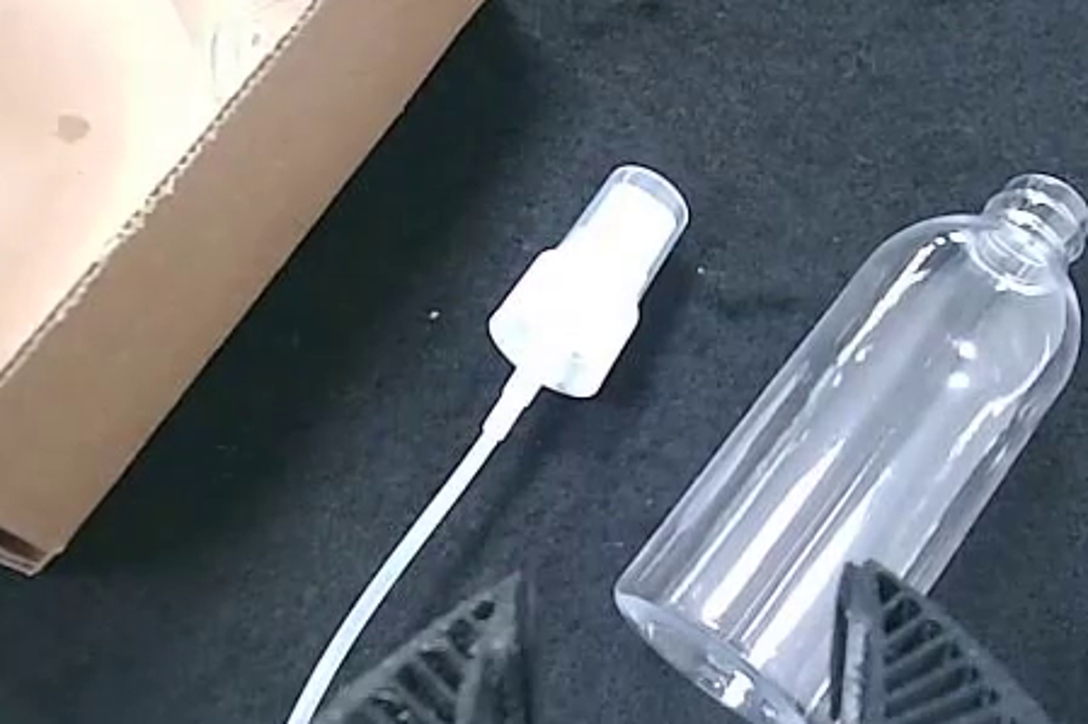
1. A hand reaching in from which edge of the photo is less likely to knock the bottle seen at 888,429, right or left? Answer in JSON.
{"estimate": "left"}
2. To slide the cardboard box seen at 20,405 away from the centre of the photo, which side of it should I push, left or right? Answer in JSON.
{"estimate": "right"}
